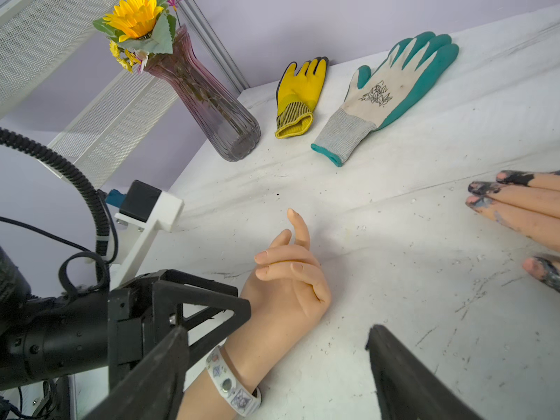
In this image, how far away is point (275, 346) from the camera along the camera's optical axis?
205mm

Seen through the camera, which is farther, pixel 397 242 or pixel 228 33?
pixel 228 33

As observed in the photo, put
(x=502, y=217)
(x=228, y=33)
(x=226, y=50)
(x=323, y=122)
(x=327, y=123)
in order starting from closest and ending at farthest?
1. (x=502, y=217)
2. (x=327, y=123)
3. (x=323, y=122)
4. (x=228, y=33)
5. (x=226, y=50)

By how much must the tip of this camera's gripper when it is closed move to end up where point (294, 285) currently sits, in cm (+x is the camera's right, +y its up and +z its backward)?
(1.4, -1.6, -12.3)

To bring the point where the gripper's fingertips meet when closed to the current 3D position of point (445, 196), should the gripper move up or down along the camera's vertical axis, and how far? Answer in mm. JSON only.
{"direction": "up", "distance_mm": 61}

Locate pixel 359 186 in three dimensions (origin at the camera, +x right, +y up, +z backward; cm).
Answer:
(9.6, 2.7, -28.8)

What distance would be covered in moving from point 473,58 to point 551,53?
0.070 meters

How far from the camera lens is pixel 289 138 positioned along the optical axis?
1.408ft

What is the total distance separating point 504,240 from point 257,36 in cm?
61.9

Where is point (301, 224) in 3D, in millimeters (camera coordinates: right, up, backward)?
(23, -14, -252)

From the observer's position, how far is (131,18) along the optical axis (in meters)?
0.289

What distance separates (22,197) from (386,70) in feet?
2.362

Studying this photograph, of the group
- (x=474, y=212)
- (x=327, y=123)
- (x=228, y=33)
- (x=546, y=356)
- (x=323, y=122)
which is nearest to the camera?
(x=546, y=356)

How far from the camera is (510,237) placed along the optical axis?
0.609ft

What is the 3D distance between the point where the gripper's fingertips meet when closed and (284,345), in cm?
12.6

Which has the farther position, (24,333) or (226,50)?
(226,50)

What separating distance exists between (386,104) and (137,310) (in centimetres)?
35.4

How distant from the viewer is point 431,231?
218 mm

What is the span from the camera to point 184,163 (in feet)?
2.231

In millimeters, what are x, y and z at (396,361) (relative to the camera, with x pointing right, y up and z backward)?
(37, -45, -76)

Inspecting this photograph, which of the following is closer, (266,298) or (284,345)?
(284,345)

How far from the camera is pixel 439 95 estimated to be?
0.969 feet

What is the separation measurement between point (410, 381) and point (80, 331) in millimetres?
212

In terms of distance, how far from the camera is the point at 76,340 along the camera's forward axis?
16.8 centimetres

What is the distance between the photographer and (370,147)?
0.310 meters

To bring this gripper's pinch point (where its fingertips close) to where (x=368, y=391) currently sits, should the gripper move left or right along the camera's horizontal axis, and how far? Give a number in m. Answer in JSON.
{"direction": "right", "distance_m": 0.068}

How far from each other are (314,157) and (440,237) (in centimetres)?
20.1
